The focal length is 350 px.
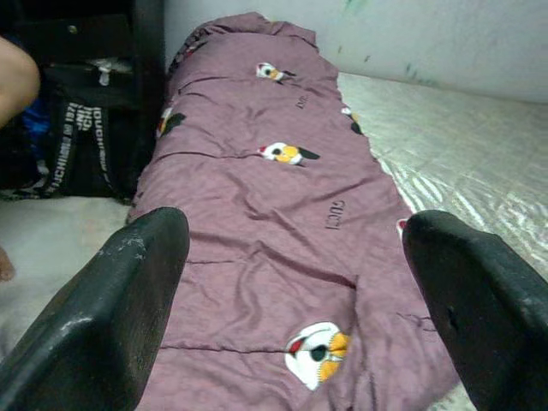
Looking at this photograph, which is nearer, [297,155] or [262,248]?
[262,248]

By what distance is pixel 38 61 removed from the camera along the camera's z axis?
0.971 metres

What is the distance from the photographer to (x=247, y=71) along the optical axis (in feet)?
3.560

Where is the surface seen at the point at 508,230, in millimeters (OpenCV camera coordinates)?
(483, 53, 728)

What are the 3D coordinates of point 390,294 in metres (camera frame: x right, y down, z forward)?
(0.147, 0.115, 0.452)

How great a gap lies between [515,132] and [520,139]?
0.194 ft

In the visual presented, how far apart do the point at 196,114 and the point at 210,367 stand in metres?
0.637

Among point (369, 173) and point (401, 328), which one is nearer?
point (401, 328)

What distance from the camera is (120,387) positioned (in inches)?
2.47

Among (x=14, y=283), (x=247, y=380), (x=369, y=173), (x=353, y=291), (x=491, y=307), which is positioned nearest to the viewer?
(x=491, y=307)

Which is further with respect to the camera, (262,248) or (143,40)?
(143,40)

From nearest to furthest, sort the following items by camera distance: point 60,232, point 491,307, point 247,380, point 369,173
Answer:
point 491,307 → point 247,380 → point 369,173 → point 60,232

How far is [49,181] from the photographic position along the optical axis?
1.069 meters

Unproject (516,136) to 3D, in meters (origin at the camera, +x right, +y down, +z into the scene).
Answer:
(0.818, -0.236, 1.189)

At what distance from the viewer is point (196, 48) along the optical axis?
1163mm

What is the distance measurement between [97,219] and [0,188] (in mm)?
329

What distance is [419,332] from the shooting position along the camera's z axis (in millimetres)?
398

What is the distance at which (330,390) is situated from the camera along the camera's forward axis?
1.087 ft

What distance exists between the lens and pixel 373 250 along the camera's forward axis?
57.2cm

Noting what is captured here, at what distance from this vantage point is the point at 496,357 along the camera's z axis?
6.3cm

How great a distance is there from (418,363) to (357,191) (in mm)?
381

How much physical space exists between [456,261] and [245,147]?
716 mm

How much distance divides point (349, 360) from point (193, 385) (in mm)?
162
